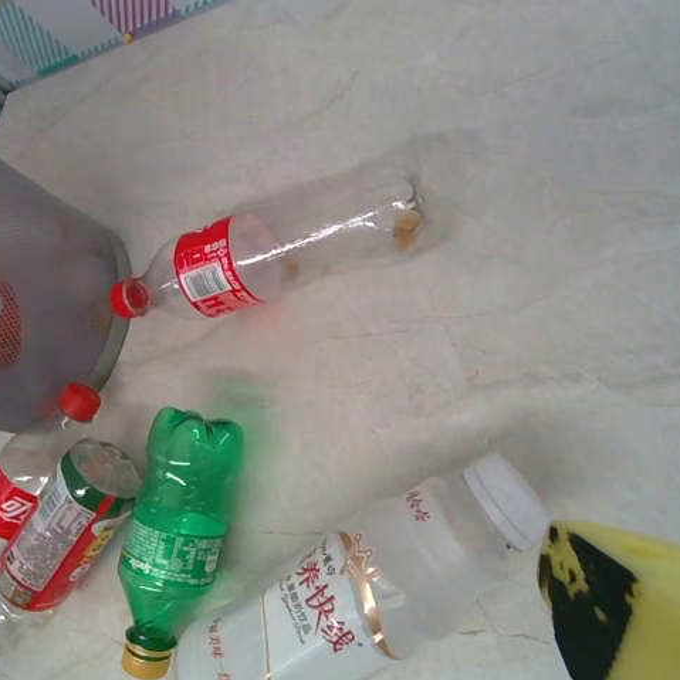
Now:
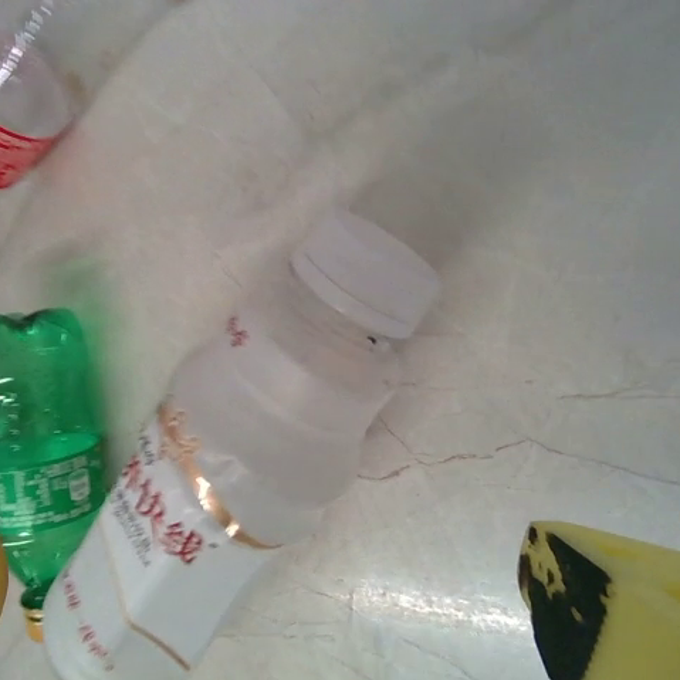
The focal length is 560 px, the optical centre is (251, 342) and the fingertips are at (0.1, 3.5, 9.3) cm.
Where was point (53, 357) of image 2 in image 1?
[224, 458]
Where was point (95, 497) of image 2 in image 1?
[217, 573]
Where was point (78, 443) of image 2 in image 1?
[220, 528]
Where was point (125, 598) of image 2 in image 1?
[271, 662]
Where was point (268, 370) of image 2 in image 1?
[438, 543]
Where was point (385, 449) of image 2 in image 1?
[470, 613]
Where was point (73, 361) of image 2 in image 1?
[234, 465]
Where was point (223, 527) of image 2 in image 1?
[372, 634]
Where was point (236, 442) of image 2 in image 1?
[406, 582]
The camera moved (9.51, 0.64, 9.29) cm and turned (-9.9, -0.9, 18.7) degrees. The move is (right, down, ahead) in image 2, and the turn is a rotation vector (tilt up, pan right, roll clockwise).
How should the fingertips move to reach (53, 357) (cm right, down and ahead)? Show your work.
In image 1: (224, 458)
Lens distortion: small
With the camera's turn undone = (224, 458) rotated by (9.9, 0.9, -18.7) degrees = (255, 362)
Shift in x = 255 − 53 = 202 px
Pixels from centre = 255 − 251 = 4 px
Depth = (focal length × move right − pixels from centre × move ahead) ÷ shift = (560 × 9.51 − 4 × 9.29) ÷ 202 = (5325.6 − 37.16) ÷ 202 = 5288.44 ÷ 202 = 26.2 cm
Right of the camera = (x − centre x) × depth ÷ focal length = (53 − 251) × 26.2 ÷ 560 = -9.3 cm
Down from the camera = (y − centre y) × depth ÷ focal length = (357 − 342) × 26.2 ÷ 560 = 0.7 cm
From the fingertips = (right, down, depth) − fingertips = (-9.3, 0.7, 26.2) − (0.1, 3.5, 9.3) = (-9.4, -2.8, 16.9) cm
Is that point where the fingertips would close? no
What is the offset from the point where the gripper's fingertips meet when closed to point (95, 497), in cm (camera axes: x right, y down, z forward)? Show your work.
In image 1: (217, 573)
Lens distortion: small
With the camera's turn undone = (217, 573) rotated by (9.9, 0.9, -18.7) degrees = (284, 465)
Shift in x = 284 − 95 = 189 px
Pixels from centre = 284 − 251 = 33 px
Depth = (focal length × move right − pixels from centre × move ahead) ÷ shift = (560 × 9.51 − 33 × 9.29) ÷ 189 = (5325.6 − 306.57) ÷ 189 = 5019.03 ÷ 189 = 26.6 cm
Right of the camera = (x − centre x) × depth ÷ focal length = (95 − 251) × 26.6 ÷ 560 = -7.4 cm
Down from the camera = (y − centre y) × depth ÷ focal length = (497 − 342) × 26.6 ÷ 560 = 7.4 cm
From the fingertips = (right, down, depth) − fingertips = (-7.4, 7.4, 26.6) − (0.1, 3.5, 9.3) = (-7.5, 3.9, 17.3) cm
Is that point where the fingertips would close? no
